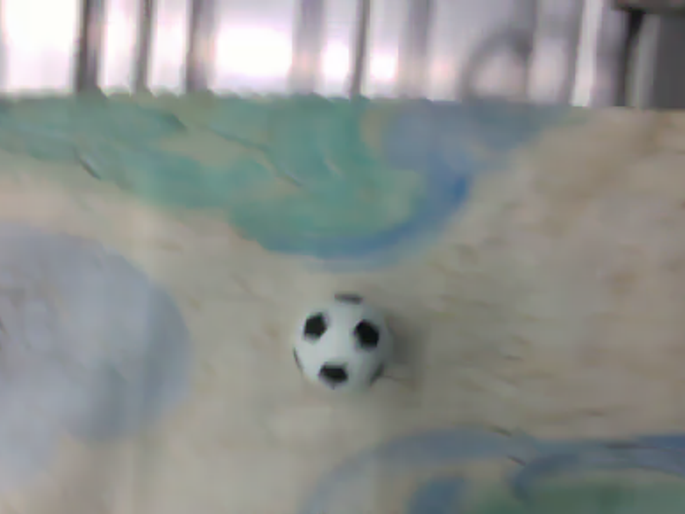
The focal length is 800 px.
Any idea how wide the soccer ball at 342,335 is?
3.6 cm
